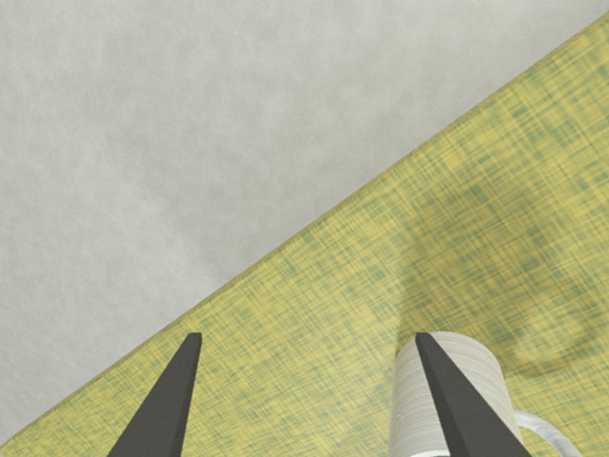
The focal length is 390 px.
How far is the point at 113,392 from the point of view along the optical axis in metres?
0.40

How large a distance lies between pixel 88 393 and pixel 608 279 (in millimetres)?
474

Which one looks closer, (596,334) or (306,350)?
(596,334)

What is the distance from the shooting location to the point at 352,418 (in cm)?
32.6

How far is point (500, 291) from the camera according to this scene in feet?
0.85

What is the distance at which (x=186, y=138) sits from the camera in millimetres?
1260

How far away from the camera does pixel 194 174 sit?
4.249 feet

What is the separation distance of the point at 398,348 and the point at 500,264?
0.314 feet

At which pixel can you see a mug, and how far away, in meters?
[420,412], 0.217 meters

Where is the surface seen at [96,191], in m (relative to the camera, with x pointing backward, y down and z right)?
(-1.427, -0.137, -0.784)

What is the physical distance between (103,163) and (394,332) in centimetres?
138.5

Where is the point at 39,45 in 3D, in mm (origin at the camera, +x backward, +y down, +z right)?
(-1291, -627, -909)

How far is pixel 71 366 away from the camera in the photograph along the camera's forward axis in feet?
5.89

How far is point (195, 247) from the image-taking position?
1.39 metres

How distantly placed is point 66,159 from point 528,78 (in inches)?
62.27

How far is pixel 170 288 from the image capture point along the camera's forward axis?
148.2cm
